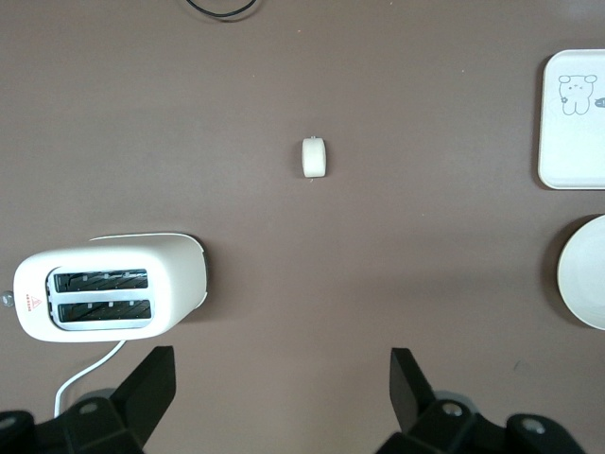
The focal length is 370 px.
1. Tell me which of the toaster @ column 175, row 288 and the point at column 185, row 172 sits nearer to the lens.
The toaster @ column 175, row 288.
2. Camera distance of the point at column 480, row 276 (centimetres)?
62.5 centimetres.
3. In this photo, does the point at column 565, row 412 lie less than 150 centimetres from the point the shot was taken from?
Yes.
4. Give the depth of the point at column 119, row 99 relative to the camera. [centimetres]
61.6 centimetres.
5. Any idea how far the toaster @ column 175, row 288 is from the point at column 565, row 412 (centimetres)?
69.6 centimetres.
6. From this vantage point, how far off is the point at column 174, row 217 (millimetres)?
632 millimetres.
